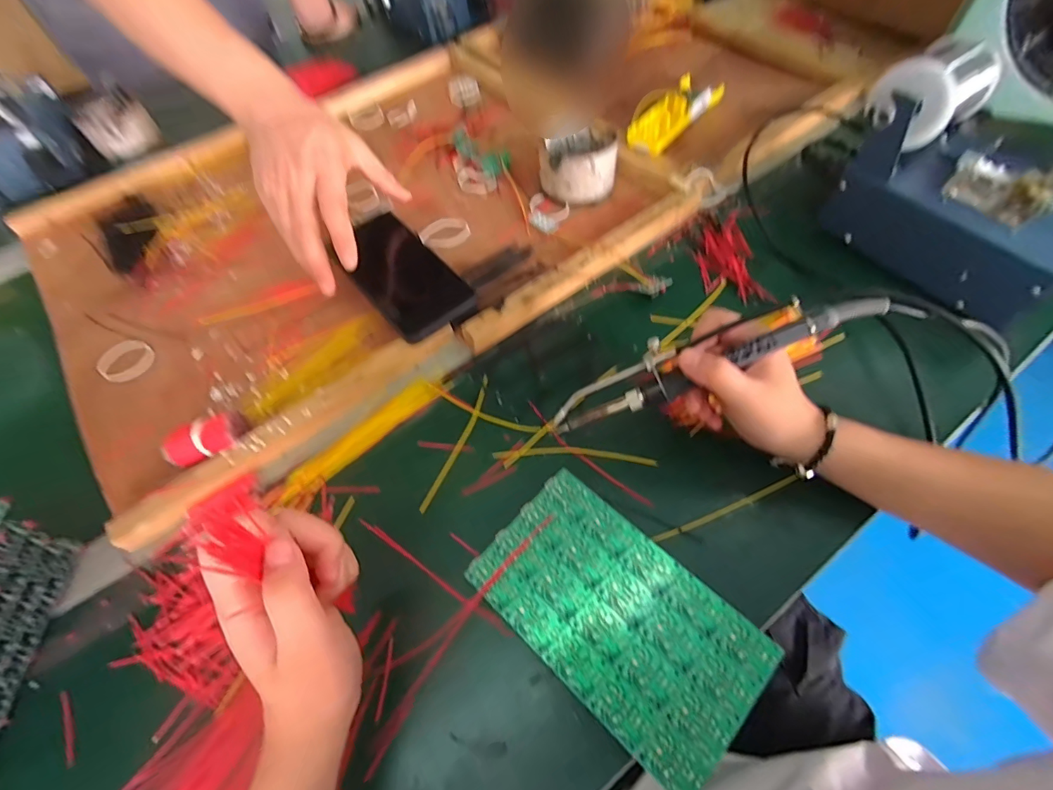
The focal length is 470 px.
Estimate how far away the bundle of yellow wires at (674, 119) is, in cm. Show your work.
Edge pixels: (643, 152), (722, 83)
True size ≈ 12.6 cm
Size in pixels = √((722 - 643)² + (152 - 83)²) = 105 px
Depth = focal length × true size / size in pixels = 470 × 12.6 / 105 = 56.4 cm
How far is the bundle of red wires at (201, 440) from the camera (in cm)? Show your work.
Edge pixels: (164, 457), (246, 418)
True size ≈ 7.2 cm
Size in pixels = √((246 - 164)² + (457 - 418)²) = 91 px
Depth = focal length × true size / size in pixels = 470 × 7.2 / 91 = 37.2 cm
